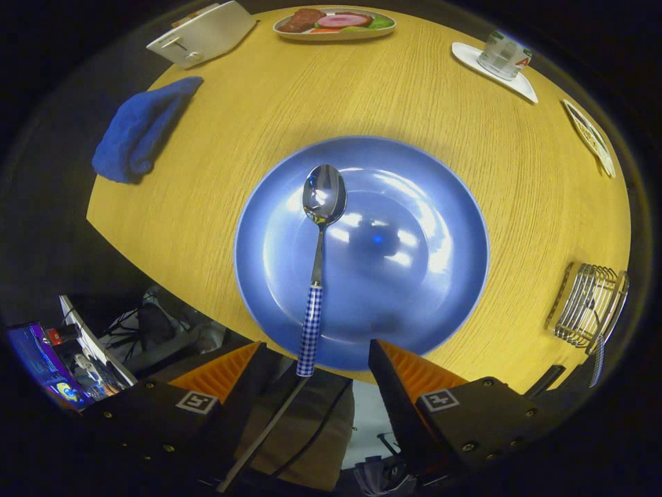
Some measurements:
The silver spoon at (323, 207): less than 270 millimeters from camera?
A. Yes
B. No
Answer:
A
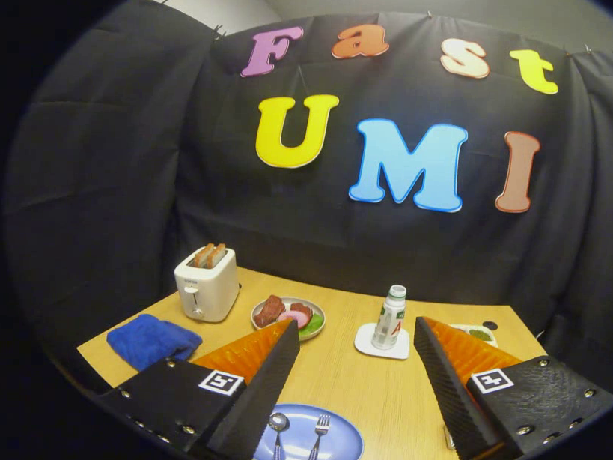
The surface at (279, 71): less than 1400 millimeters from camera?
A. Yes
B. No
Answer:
A
